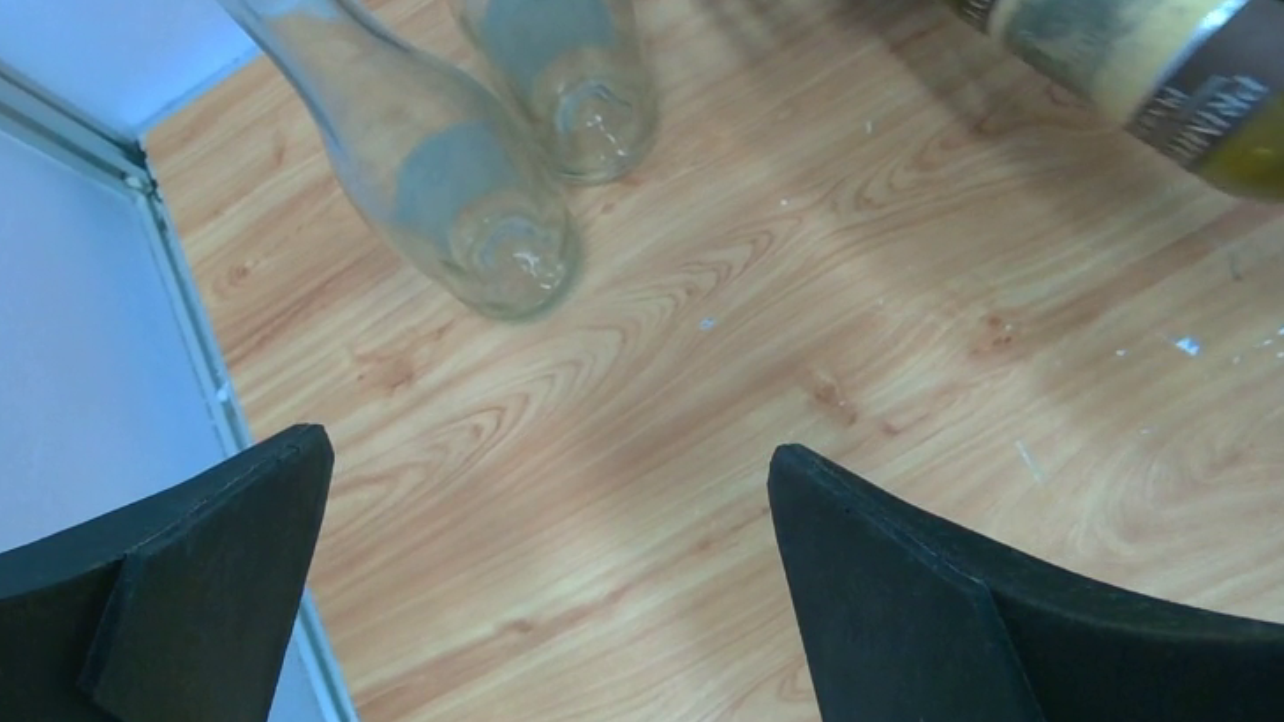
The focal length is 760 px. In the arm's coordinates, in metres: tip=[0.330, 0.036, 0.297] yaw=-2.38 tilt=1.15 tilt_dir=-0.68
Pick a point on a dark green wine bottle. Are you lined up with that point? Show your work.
Dark green wine bottle: at (1126, 14)
Where the gripper would land if it went straight down: (702, 520)
Offset right in the image ~ 0.158 m
Offset up in the image ~ 0.148 m
Image right, in the arm's axes = (cos(yaw), sin(yaw)) = (cos(-2.38), sin(-2.38)) = (-0.724, -0.690)
Image up, in the arm's axes = (-sin(yaw), cos(yaw)) = (0.690, -0.724)
Move = offset right * image right + offset up * image up = 0.158 * (-0.724, -0.690) + 0.148 * (0.690, -0.724) = (-0.012, -0.216) m
New position = tip + move = (0.330, 0.036) + (-0.012, -0.216) = (0.318, -0.180) m
Distance to move = sqrt((-0.012)**2 + (-0.216)**2) = 0.216 m
Lined up (within 0.02 m)? 0.216 >= 0.02, so no
